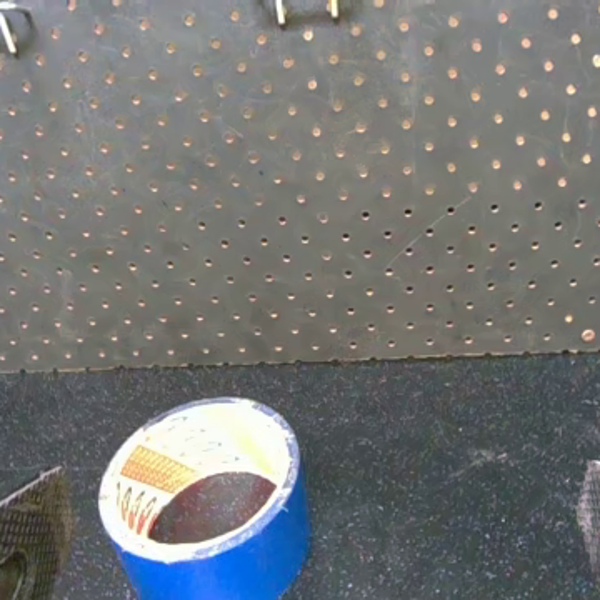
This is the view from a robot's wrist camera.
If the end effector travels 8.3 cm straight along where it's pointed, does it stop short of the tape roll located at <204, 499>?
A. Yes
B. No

A

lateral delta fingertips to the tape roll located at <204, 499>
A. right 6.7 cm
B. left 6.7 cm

B

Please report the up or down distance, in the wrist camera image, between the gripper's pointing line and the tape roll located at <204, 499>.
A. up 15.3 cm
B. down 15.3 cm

B

